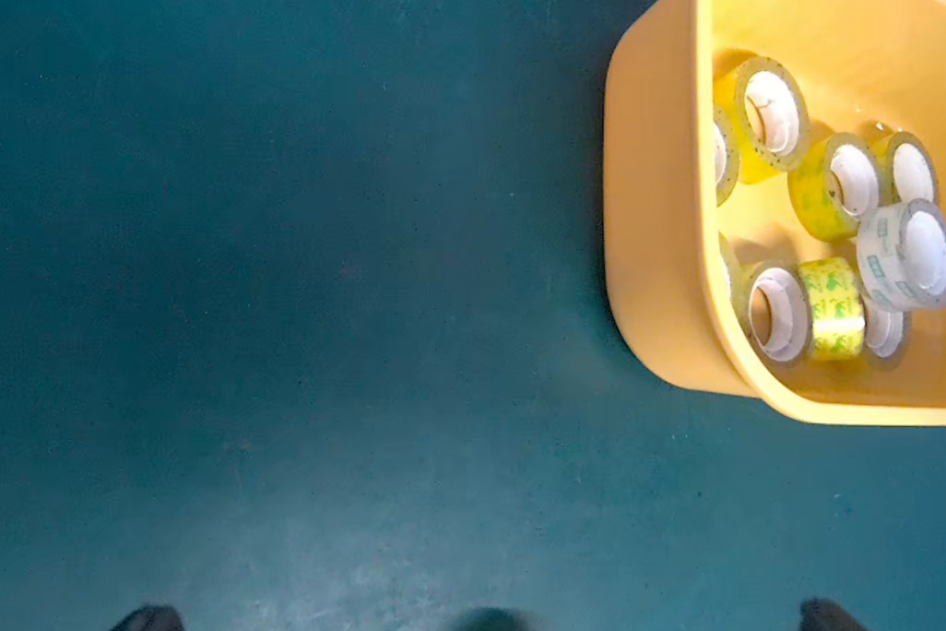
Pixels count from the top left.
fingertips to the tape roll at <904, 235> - 9.5 in.
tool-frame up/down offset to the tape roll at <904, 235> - Down 0.9 in.
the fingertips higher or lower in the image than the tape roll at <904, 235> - Lower.
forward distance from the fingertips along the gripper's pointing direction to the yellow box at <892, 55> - 8.9 in.
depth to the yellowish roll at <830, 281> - 9.4 in.
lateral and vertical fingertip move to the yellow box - Right 7.2 in, up 1.4 in.
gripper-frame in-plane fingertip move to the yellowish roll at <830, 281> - Right 5.2 in, down 1.2 in.
